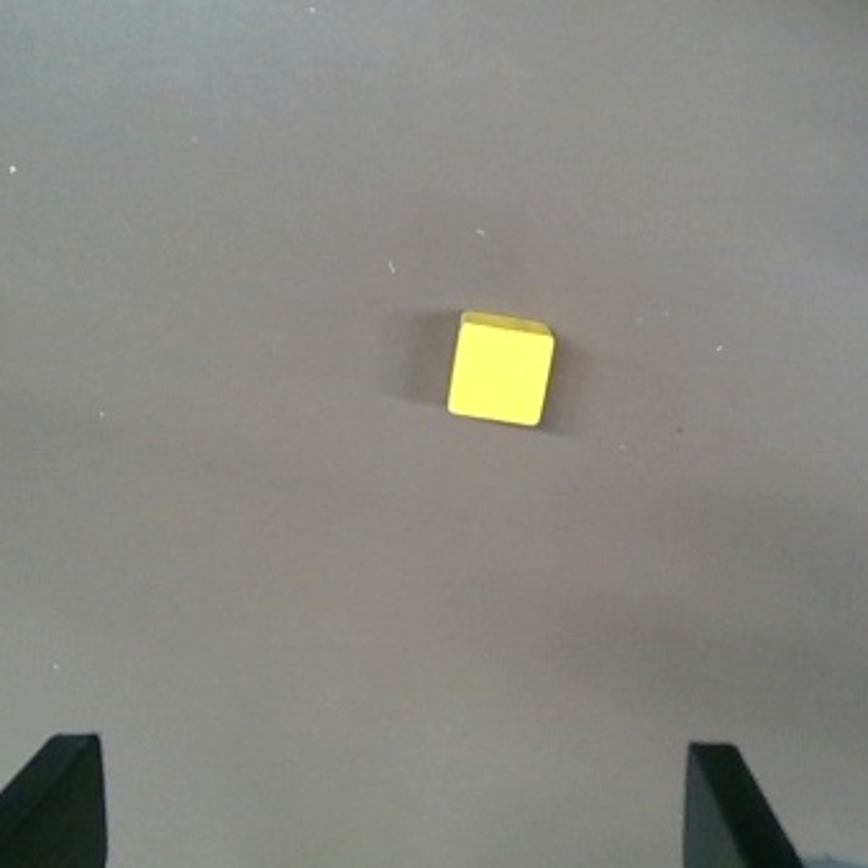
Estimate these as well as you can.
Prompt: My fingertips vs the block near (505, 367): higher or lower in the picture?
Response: Lower

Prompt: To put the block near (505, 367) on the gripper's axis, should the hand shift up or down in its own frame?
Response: Up

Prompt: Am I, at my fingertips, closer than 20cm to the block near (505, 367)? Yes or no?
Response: No

